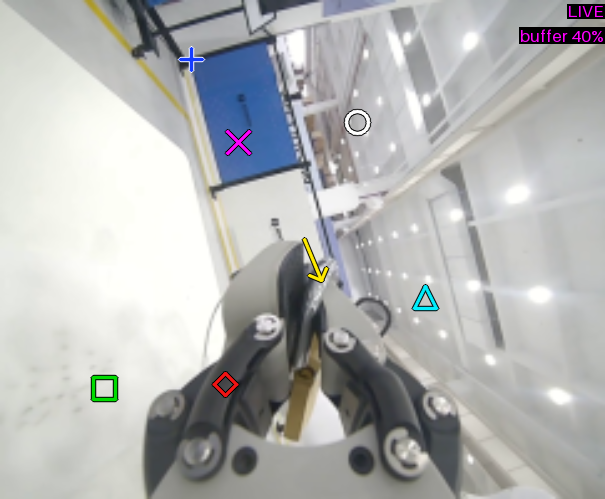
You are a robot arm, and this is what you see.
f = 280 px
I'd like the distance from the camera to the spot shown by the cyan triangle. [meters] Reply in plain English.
The spot shown by the cyan triangle sits 6.58 metres from the camera.
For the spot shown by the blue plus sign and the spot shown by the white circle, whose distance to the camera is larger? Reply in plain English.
Of the spot shown by the blue plus sign and the spot shown by the white circle, the more remote from the camera is the spot shown by the white circle.
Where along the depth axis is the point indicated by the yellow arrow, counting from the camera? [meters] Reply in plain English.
The distance between the lens and the point indicated by the yellow arrow is 0.12 metres.
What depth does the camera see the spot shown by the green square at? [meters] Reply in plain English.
From the viewpoint of this photo, the spot shown by the green square is 0.26 metres away.
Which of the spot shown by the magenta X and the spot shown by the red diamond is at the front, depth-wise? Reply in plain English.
Of the spot shown by the magenta X and the spot shown by the red diamond, the camera is closer to the spot shown by the red diamond.
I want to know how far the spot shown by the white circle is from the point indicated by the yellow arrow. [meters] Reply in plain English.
Straight-line distance, the spot shown by the white circle to the point indicated by the yellow arrow: 7.53 metres.
